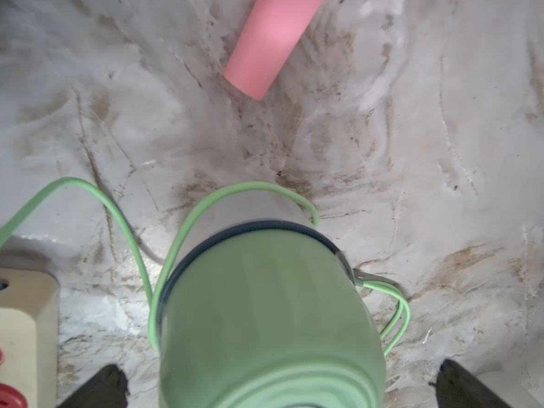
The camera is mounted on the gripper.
If the end effector should aim straight at the mint green grinder seen at (270,335), what in-plane move is needed? Answer in a sentence.
Move 0.003 m left and 0.015 m up to align with the mint green grinder seen at (270,335).

The mint green grinder seen at (270,335) is how far from the camera? Answer in a sentence.
The camera is 0.090 m from the mint green grinder seen at (270,335).

